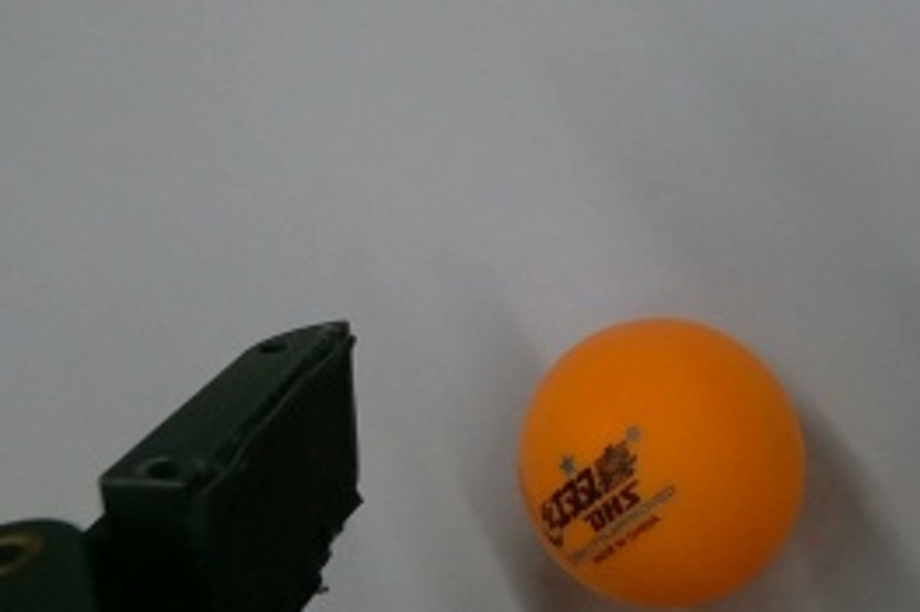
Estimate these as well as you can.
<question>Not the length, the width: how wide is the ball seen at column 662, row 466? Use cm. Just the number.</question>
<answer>3.9</answer>
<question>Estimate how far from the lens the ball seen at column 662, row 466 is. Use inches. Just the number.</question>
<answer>3.8</answer>
